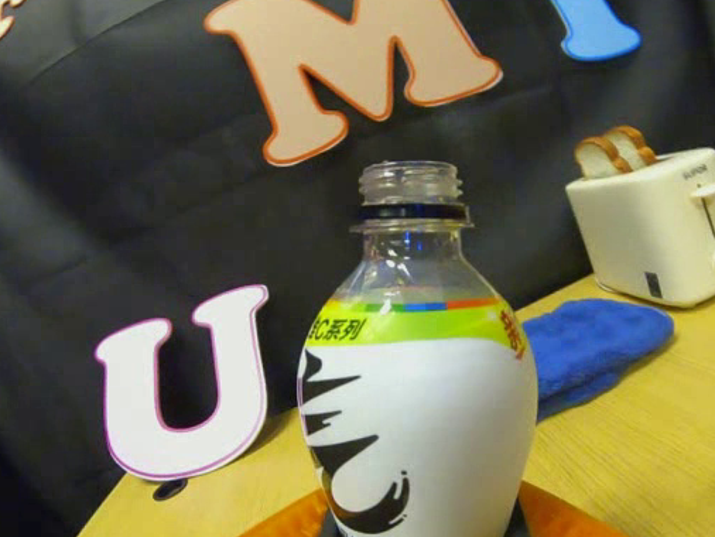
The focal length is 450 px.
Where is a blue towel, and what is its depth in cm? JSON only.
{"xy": [591, 335], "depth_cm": 40.4}
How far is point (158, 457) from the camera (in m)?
0.484
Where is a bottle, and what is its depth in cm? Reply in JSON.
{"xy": [416, 359], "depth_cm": 8.6}
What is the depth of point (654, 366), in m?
0.362
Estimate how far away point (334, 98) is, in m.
0.597
